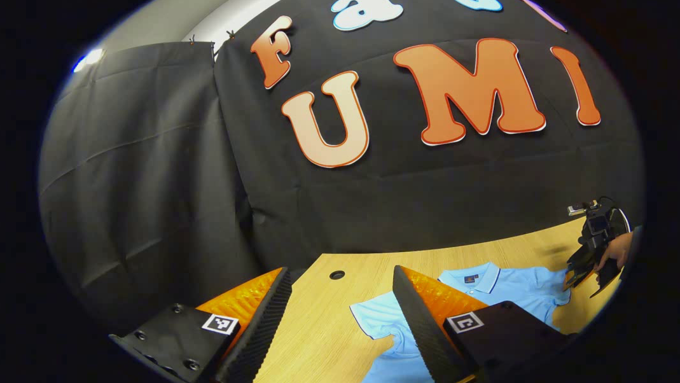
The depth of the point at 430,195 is 57.7 cm.
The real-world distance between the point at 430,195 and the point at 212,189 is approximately 85.4 cm.
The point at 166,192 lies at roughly 58.8 cm from the camera.
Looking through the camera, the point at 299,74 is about 62.4 cm away.
